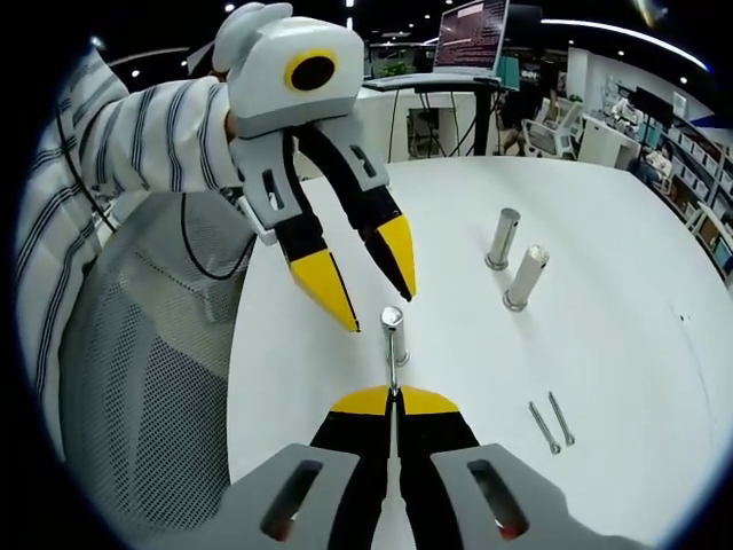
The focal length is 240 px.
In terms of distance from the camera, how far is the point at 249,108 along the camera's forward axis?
8.5 cm

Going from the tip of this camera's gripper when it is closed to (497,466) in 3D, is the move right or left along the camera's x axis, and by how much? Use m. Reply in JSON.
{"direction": "right", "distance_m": 0.026}

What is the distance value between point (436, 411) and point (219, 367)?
9.59 inches

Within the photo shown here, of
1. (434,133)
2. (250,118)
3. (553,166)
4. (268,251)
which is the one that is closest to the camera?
(250,118)

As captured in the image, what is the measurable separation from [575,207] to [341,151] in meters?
0.41

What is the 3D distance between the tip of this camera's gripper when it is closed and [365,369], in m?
0.06

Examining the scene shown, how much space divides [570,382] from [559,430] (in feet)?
0.15

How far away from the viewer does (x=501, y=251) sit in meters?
0.22

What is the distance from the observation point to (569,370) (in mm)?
154

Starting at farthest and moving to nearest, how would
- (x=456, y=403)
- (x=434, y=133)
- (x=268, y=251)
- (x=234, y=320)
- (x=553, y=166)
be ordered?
(x=434, y=133), (x=553, y=166), (x=268, y=251), (x=234, y=320), (x=456, y=403)

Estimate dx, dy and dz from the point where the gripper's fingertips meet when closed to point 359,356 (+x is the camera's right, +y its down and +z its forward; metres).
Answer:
(-0.022, 0.000, 0.066)

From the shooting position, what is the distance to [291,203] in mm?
117

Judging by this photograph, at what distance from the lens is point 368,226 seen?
0.14m

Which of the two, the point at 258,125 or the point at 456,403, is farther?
the point at 456,403

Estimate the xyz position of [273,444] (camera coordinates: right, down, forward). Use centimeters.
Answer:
(-8.4, 12.7, 14.4)

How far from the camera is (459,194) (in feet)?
1.11

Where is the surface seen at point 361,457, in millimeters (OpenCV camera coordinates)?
(-6, 48, 53)

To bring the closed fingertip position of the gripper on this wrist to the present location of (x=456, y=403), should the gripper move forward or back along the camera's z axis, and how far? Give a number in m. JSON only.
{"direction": "forward", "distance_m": 0.032}

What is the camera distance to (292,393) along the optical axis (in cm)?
17.3

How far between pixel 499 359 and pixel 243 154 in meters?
0.23

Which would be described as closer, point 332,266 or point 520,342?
point 332,266

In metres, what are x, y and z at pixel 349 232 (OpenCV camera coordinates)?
(-0.040, -0.061, 0.299)

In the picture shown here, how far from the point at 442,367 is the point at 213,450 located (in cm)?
23.3

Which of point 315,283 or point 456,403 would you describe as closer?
point 315,283

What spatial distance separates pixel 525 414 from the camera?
141 mm

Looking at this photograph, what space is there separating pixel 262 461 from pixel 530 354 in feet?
0.77

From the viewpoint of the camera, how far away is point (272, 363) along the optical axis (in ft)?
0.63
